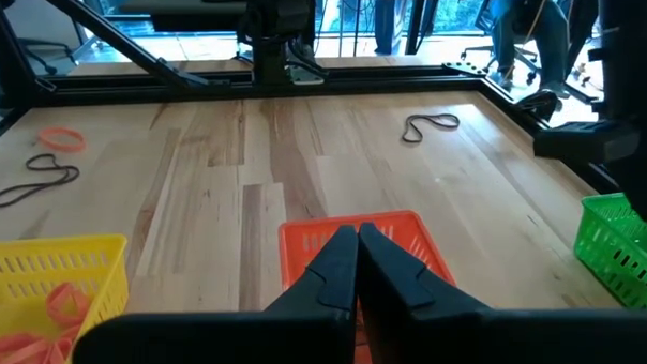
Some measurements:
At what distance from the camera does the spot at [373, 88] appear? Report lengths in inches.
23.3
Is the separation between the spot at [392, 172] and the camera under 7 in?
no
distance from camera to the spot at [407, 220]? Report lengths in inches.
11.1
In terms of depth, which comes first from the camera: the spot at [161, 307] or the spot at [367, 12]?
spot at [161, 307]
Which is closer to where the photo was taken from, the spot at [431, 162] or the spot at [298, 237]?
spot at [298, 237]
Estimate, in the real 3D scene, the distance from the spot at [407, 220] to the spot at [431, 162]. Report lengths in inches.
7.2
How far off is the spot at [161, 307] from the spot at [298, 237]? Report lengths in inches.
4.7
Please give distance of the spot at [367, 12] from the spot at [373, 88]. Report lengths in inches.
118.0
